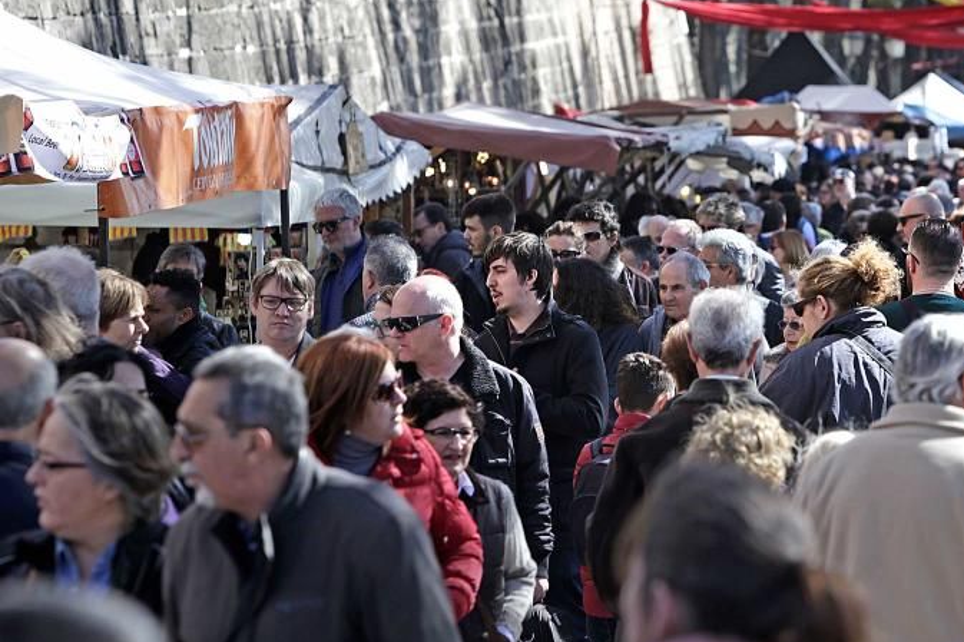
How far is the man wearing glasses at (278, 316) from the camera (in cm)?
1571.9
